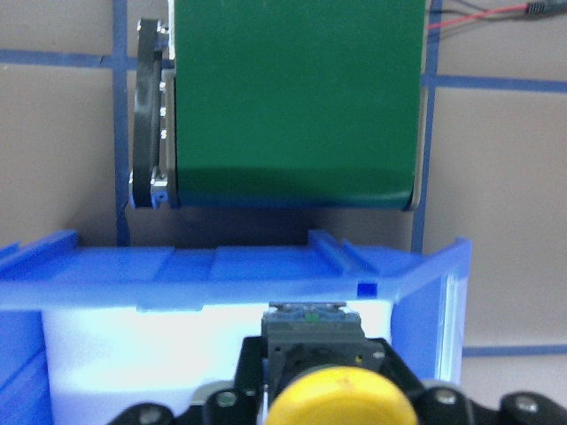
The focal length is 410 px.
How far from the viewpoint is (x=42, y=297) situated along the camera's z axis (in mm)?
184

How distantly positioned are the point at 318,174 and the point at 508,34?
0.212 metres

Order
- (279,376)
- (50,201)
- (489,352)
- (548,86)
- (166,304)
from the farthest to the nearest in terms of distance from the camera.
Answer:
(489,352), (548,86), (50,201), (166,304), (279,376)

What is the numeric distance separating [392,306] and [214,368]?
0.479 ft

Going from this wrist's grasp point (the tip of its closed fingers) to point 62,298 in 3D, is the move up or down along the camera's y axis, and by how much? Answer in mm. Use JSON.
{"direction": "up", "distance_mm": 19}

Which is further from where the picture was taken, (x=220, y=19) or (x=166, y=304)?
(x=220, y=19)

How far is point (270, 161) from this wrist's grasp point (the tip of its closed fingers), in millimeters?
130

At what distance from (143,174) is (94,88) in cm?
10.2

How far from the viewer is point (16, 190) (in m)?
0.305

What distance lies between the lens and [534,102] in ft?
1.116

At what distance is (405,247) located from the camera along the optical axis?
0.345 m

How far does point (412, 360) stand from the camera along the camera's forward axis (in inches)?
11.89

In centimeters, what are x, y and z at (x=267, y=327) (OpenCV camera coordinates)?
(-0.6, 4.2, 15.2)

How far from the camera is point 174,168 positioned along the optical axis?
0.811ft

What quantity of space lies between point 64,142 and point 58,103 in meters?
0.028

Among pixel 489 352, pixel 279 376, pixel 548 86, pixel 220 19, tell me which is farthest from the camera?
pixel 489 352

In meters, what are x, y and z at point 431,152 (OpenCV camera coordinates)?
(0.120, -0.049, 0.337)

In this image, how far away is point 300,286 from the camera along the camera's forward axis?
197mm

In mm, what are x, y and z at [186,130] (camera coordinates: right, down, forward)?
(-58, -48, 243)

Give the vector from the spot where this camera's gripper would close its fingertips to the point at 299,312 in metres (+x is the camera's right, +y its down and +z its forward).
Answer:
(-0.006, -0.018, 0.004)

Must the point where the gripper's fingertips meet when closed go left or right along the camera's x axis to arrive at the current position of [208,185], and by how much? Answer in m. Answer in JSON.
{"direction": "left", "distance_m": 0.059}

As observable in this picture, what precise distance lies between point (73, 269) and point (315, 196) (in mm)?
154

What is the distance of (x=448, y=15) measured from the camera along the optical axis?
323 millimetres

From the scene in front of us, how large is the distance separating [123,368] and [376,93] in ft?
0.878

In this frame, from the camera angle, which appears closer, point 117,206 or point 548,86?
point 117,206

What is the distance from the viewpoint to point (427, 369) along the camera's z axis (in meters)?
0.288
